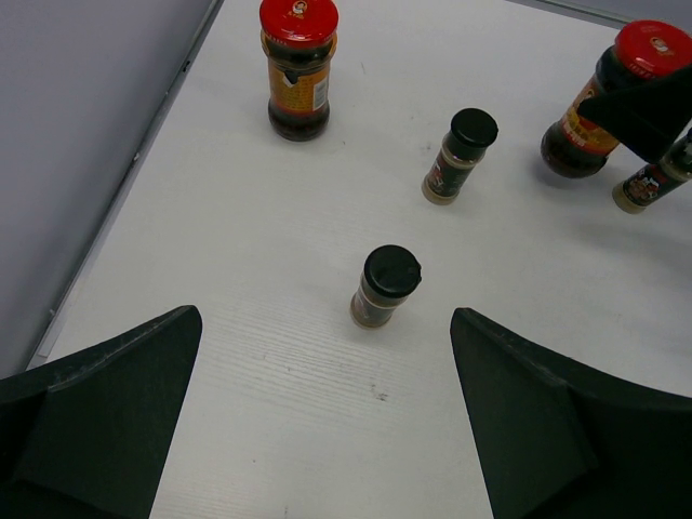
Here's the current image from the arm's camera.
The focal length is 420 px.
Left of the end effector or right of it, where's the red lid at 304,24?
Left!
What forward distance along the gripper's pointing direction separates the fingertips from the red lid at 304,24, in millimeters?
Close to 290 mm.
